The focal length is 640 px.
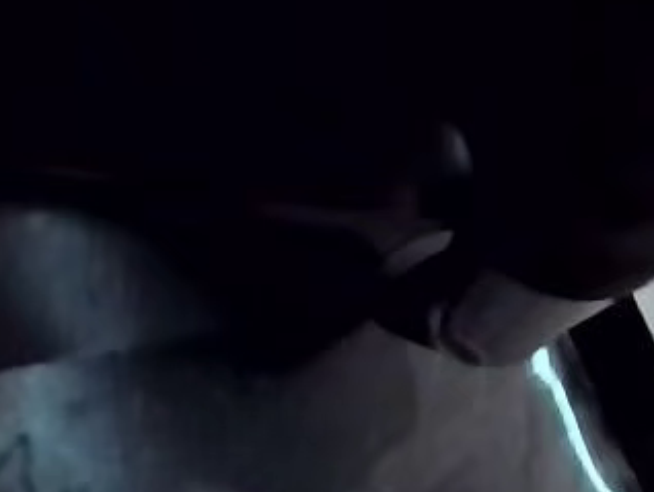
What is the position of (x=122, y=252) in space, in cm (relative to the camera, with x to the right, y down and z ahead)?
(-2.8, 0.1, 8.5)

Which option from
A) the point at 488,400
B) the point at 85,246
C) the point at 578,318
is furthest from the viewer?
the point at 488,400

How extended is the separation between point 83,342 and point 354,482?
1.92 inches

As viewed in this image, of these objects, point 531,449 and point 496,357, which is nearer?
point 496,357

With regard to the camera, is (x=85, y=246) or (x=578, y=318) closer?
(x=85, y=246)

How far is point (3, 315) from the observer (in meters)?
0.08

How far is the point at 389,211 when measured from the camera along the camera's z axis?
0.291 ft

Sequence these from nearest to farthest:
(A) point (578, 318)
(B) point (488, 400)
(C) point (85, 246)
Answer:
(C) point (85, 246) → (A) point (578, 318) → (B) point (488, 400)

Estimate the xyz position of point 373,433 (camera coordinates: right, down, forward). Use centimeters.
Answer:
(0.8, 3.1, 10.5)

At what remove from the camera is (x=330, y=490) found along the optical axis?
0.10m

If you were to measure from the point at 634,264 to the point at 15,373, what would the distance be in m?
0.08

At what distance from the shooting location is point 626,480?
6.82 inches

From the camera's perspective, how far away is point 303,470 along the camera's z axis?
94 mm

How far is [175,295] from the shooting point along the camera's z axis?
0.290 ft

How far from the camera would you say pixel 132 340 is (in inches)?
3.32

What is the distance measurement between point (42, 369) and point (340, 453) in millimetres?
48

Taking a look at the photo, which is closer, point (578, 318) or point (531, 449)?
point (578, 318)

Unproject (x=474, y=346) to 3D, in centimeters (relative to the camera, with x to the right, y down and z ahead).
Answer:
(2.4, 1.7, 11.0)

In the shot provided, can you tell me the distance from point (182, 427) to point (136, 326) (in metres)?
0.02

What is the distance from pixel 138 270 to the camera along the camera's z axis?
0.281 ft

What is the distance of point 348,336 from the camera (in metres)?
0.11

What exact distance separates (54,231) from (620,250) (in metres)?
0.07

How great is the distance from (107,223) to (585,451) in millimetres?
125
